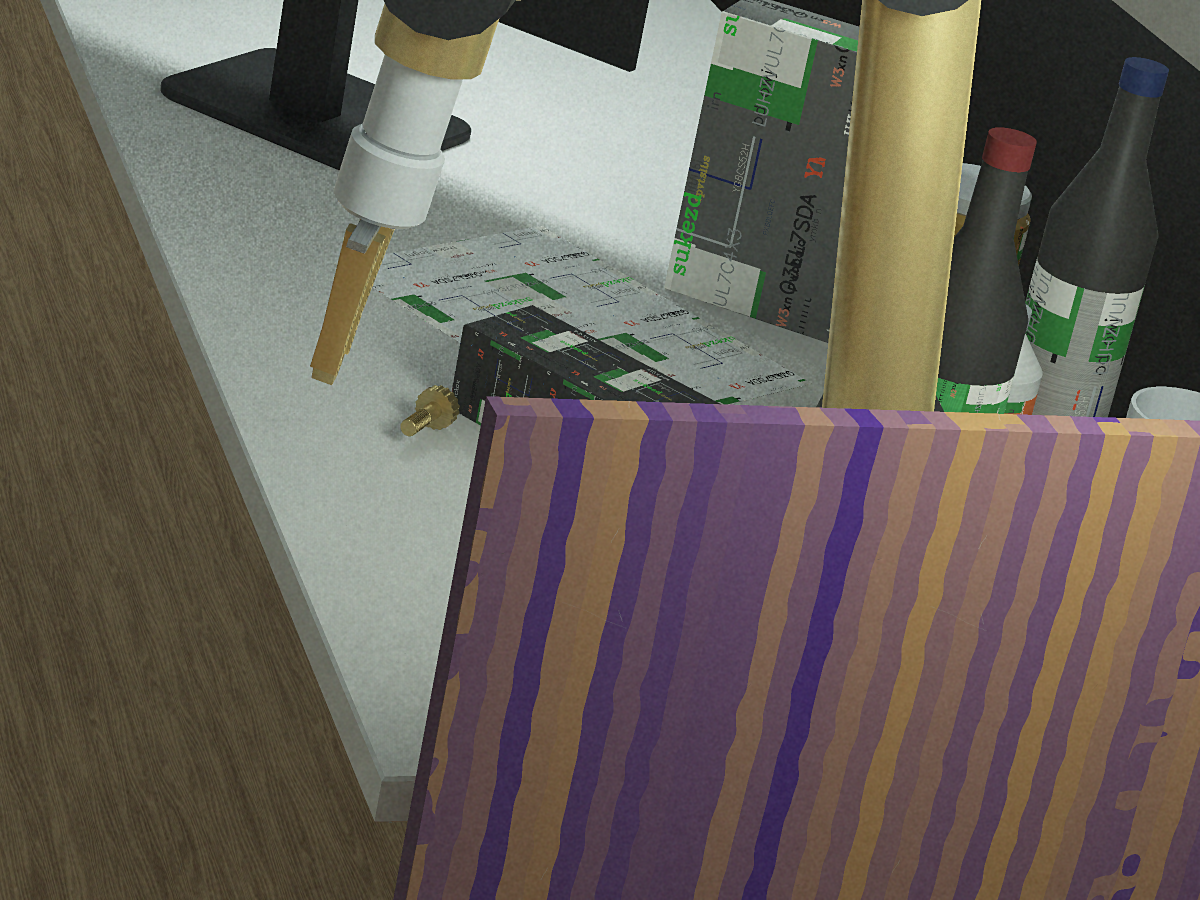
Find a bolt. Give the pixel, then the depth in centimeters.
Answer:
(432,411), 207.6 centimeters

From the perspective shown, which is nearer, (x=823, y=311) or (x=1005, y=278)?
(x=1005, y=278)

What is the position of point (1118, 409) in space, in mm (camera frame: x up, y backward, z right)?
(36, -2763, 457)

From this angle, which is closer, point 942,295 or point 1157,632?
point 1157,632

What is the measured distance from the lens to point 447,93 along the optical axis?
1.830 m

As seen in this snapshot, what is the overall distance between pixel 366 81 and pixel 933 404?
92.6 centimetres

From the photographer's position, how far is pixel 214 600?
3.272m

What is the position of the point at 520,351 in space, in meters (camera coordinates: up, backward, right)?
(0.065, -2.078, -0.053)

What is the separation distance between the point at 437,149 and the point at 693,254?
54.1 centimetres

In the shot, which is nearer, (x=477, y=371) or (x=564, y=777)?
(x=564, y=777)

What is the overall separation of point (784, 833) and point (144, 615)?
65.05 inches

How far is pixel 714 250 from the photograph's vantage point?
7.743 feet

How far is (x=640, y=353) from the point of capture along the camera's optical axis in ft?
7.447

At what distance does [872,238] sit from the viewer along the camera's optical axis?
179.7cm

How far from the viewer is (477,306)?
2.292 meters

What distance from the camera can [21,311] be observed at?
381.7 centimetres

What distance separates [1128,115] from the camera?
209.9 centimetres

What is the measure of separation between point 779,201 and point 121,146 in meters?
0.523

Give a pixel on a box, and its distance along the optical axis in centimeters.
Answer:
[769,168], 232.0 centimeters
